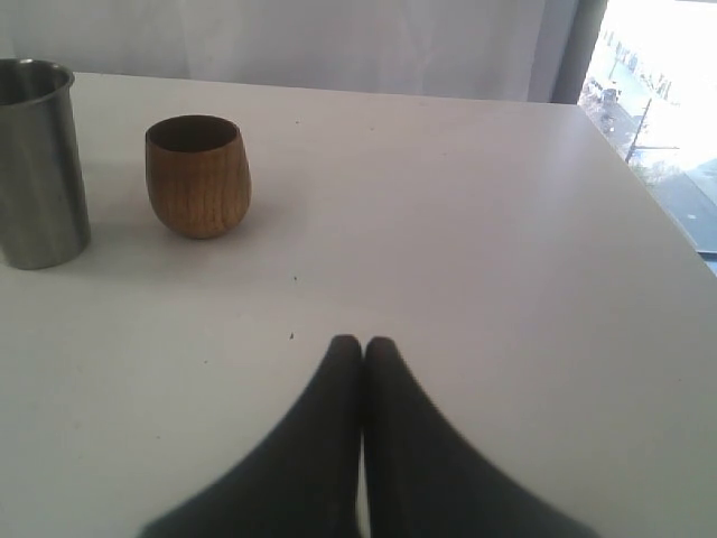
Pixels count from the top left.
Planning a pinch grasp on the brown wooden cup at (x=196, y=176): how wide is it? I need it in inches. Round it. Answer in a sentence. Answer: From the image, the width of the brown wooden cup at (x=196, y=176) is estimated at 3 in.
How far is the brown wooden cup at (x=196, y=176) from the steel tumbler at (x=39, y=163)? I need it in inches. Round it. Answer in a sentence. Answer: The Euclidean distance from the brown wooden cup at (x=196, y=176) to the steel tumbler at (x=39, y=163) measures 4 in.
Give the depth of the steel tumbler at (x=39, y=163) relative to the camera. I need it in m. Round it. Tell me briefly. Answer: The depth of the steel tumbler at (x=39, y=163) is 0.36 m.
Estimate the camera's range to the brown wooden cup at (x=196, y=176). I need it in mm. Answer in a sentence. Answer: Measured from the camera, the brown wooden cup at (x=196, y=176) is 417 mm away.
